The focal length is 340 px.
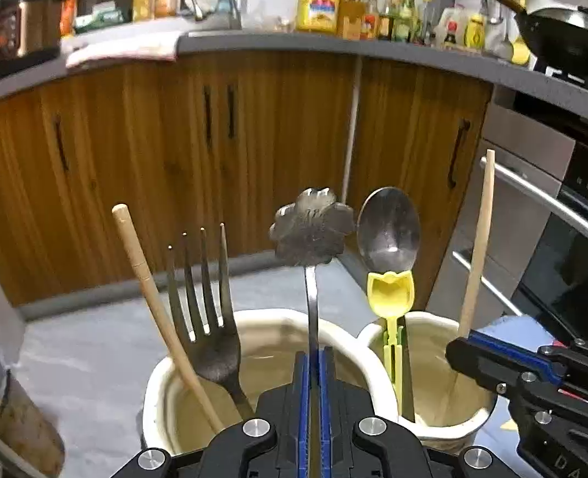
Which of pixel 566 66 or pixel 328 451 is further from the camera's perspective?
pixel 566 66

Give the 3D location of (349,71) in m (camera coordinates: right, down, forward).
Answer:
(0.155, -0.499, 0.906)

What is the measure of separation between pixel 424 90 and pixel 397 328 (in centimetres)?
68.6

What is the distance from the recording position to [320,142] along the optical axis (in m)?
1.00

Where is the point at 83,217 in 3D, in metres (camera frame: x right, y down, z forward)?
(-0.600, -0.078, 0.830)

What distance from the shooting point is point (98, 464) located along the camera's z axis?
571mm

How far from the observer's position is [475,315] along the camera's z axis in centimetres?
61.0

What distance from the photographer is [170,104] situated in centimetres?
78.1

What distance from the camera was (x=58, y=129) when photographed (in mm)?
681

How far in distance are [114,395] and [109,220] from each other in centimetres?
48.4

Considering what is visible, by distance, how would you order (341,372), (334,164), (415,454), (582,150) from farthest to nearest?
(334,164)
(582,150)
(341,372)
(415,454)

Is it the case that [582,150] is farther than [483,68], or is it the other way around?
[483,68]

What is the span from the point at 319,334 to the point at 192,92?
82.7 cm

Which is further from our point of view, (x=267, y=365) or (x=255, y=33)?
(x=255, y=33)

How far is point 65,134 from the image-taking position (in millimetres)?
697

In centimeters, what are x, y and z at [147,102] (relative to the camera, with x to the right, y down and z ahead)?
(-37.2, -35.2, 75.2)

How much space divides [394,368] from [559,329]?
19.88 inches

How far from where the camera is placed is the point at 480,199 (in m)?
0.60

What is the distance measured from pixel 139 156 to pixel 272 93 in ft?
1.28

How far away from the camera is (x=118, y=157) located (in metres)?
0.80

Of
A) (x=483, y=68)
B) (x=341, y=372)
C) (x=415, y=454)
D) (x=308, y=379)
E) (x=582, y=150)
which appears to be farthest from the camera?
(x=483, y=68)

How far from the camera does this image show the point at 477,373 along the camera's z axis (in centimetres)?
13.0

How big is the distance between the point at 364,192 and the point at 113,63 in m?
0.80
